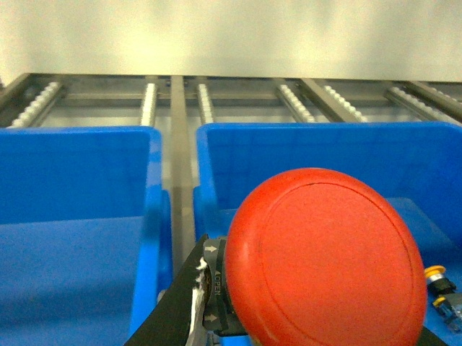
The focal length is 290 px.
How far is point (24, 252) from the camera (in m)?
0.401
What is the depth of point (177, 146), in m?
0.631
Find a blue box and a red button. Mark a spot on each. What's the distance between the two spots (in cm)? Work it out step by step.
Blue box: pixel (85, 234), depth ≈ 42.7 cm
Red button: pixel (325, 268), depth ≈ 5.6 cm
Difference across the image ≈ 24.9 cm
Depth difference = 42.7 − 5.6 = 37.1 cm
Distance = √(difference across the image² + depth difference²) = √(24.9² + 37.1²) = 44.7 cm
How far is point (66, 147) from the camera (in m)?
0.366
